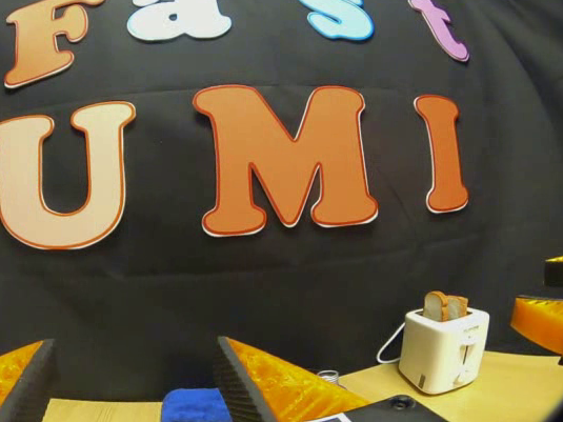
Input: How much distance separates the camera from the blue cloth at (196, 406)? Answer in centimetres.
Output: 51.5
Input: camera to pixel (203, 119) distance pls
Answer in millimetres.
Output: 599
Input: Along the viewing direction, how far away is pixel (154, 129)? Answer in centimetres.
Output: 57.8
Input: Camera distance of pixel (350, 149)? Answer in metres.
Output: 0.657
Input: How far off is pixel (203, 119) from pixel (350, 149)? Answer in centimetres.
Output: 29.6
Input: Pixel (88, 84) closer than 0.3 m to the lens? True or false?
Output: false
